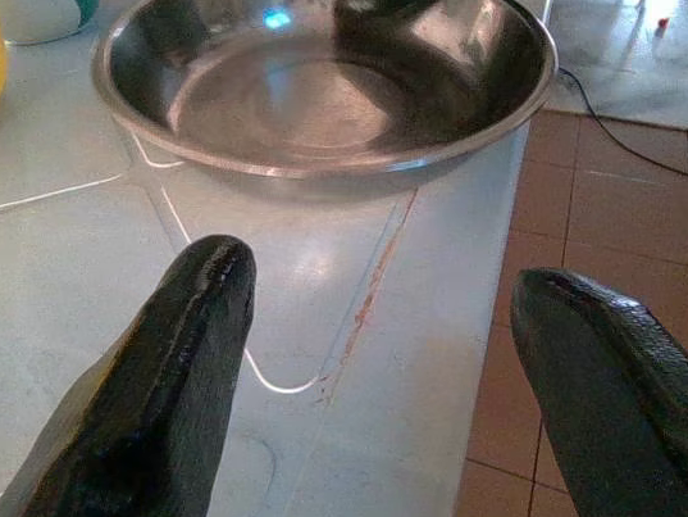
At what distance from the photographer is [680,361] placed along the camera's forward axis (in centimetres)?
6.8

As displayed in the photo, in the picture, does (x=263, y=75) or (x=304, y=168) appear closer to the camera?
(x=304, y=168)

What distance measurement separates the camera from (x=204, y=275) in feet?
0.28

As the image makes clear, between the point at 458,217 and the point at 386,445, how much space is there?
0.272 ft

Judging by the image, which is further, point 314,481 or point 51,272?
point 51,272

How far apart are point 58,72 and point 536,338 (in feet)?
0.90

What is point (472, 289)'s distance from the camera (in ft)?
0.50

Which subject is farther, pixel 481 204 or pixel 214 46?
pixel 214 46

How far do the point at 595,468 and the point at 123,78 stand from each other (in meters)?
0.21

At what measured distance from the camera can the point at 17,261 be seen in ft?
0.57

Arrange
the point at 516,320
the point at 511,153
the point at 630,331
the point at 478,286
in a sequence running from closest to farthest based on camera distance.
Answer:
1. the point at 630,331
2. the point at 516,320
3. the point at 478,286
4. the point at 511,153

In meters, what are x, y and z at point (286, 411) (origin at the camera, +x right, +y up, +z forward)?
(-0.014, -0.037, 0.129)

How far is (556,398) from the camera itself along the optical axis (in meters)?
0.09

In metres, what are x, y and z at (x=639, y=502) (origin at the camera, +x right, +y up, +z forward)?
(0.036, -0.030, 0.065)

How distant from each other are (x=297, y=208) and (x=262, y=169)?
0.075 ft

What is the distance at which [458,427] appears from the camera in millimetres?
122

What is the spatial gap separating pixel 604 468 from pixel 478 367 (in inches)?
2.42

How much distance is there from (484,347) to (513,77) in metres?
0.13

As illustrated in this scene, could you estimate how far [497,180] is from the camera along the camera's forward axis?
18.6 centimetres

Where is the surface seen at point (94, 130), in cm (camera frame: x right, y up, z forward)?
(-11.0, 5.6, 22.7)

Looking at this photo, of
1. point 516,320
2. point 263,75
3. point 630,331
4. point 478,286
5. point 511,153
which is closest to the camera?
point 630,331

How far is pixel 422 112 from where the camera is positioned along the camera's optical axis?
8.85 inches

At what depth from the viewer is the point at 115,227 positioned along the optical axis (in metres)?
0.18
